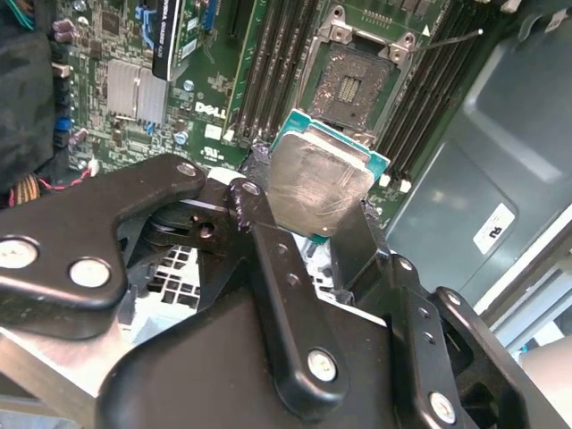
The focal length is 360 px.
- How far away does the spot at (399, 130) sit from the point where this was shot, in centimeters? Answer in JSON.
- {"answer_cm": 29.7}
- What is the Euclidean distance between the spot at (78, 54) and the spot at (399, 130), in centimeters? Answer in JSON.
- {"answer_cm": 26.0}
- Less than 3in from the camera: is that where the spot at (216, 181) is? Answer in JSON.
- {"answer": false}
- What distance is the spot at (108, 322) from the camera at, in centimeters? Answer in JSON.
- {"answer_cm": 6.2}
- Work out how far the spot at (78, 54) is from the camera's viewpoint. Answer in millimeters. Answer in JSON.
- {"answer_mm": 266}
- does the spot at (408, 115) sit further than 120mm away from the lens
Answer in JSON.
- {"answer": true}
